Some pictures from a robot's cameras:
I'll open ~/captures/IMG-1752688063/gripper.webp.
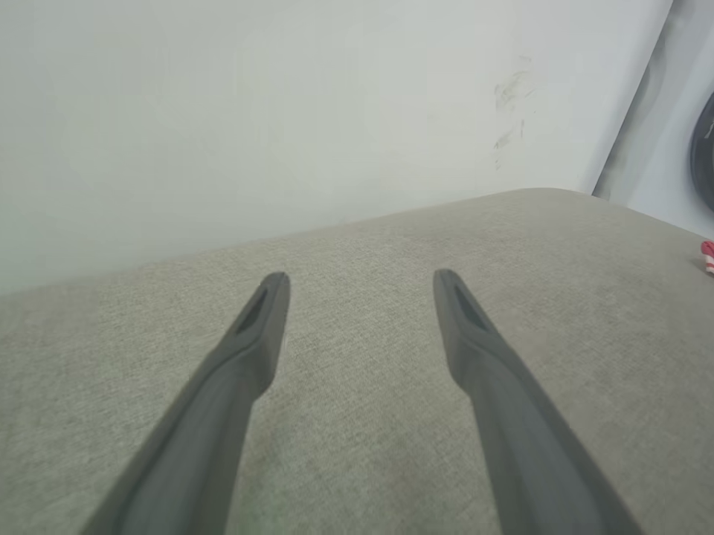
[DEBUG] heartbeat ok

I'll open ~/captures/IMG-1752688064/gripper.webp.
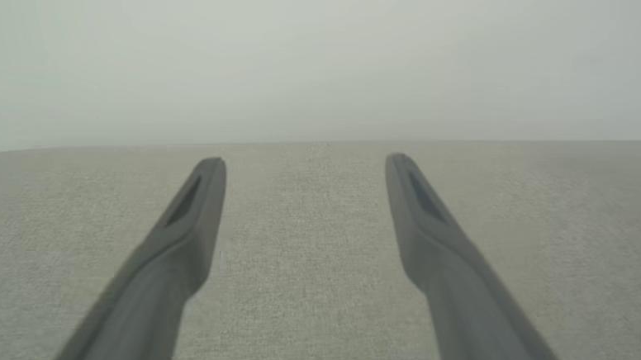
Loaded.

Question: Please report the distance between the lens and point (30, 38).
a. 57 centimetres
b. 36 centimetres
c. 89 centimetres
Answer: a.

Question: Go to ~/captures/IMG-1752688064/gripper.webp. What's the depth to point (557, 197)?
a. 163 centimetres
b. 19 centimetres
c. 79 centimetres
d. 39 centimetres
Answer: d.

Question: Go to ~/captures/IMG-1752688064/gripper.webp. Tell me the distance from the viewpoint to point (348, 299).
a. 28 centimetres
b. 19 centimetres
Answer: a.

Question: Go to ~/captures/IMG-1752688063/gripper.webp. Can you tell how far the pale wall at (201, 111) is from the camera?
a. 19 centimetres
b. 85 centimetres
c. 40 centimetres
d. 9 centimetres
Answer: c.

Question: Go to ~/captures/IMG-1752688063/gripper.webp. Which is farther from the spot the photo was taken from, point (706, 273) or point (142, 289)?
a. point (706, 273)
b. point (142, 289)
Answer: a.

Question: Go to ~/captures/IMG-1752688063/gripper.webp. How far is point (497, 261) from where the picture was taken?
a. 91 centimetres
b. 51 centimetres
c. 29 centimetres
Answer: c.

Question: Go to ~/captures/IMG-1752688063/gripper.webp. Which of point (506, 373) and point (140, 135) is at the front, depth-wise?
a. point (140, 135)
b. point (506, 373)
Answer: b.

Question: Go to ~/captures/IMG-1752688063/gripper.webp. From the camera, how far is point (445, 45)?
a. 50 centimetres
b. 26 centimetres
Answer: a.

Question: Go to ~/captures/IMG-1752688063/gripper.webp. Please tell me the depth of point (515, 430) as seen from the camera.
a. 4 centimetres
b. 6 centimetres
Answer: b.

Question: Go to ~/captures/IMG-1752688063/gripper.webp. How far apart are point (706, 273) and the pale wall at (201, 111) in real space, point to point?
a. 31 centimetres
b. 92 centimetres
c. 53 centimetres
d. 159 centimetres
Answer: c.

